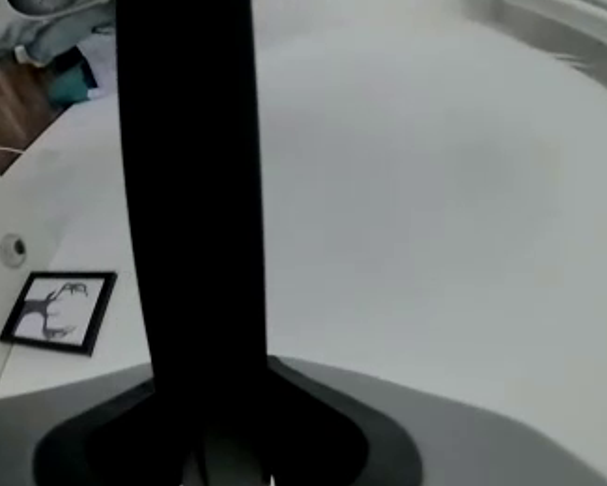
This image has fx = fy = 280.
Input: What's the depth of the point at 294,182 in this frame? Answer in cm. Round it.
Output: 53
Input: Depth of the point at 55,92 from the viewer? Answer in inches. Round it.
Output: 41
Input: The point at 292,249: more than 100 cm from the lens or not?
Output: No
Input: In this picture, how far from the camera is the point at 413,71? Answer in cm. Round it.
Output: 85
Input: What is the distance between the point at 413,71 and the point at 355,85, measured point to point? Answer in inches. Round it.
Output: 9
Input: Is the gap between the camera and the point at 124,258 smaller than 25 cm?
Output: No
